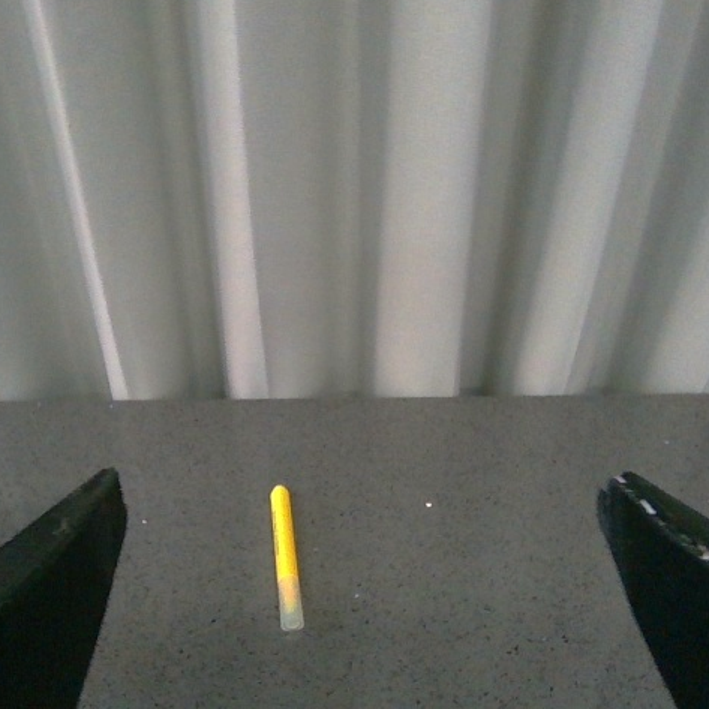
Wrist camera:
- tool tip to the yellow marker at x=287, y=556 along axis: 234 millimeters
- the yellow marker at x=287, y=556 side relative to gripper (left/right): left
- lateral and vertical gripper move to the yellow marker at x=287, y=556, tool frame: left 22 millimeters; down 282 millimeters
